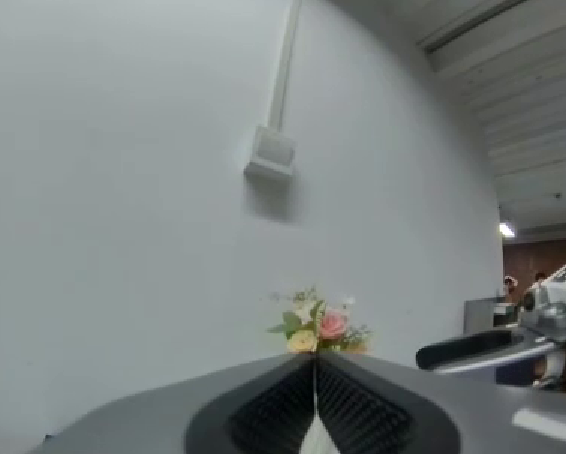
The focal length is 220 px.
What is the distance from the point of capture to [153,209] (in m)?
0.333

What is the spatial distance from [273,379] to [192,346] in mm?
309

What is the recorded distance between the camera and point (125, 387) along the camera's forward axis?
25.9 cm

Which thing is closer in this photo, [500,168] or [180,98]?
[180,98]

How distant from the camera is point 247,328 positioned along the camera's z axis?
0.366 metres

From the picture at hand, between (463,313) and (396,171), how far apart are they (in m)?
0.699

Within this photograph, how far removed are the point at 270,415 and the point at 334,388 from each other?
0.109ft

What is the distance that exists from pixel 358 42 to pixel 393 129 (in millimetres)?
375

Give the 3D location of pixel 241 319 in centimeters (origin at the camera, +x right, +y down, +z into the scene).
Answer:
(-7.2, 15.7, 36.5)

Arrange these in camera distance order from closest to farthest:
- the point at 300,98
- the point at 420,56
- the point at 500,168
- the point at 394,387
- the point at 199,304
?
1. the point at 394,387
2. the point at 199,304
3. the point at 300,98
4. the point at 420,56
5. the point at 500,168

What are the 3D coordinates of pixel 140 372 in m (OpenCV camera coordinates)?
(-0.222, 0.214, 0.276)

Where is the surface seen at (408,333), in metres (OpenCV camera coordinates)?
(0.361, 0.309, 0.555)

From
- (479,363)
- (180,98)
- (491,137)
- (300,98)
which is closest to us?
(479,363)

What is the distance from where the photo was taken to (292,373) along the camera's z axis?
0.282ft

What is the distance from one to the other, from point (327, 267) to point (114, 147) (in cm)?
44.8

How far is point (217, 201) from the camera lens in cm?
38.3

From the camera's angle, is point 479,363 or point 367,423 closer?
point 367,423

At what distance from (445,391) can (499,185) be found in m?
3.435

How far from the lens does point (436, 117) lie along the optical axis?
2.943 feet

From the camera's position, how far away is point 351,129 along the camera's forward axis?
57.0 centimetres

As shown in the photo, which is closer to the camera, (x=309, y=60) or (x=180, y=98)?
(x=180, y=98)

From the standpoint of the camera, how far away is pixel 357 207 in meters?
0.532

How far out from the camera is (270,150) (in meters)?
0.398
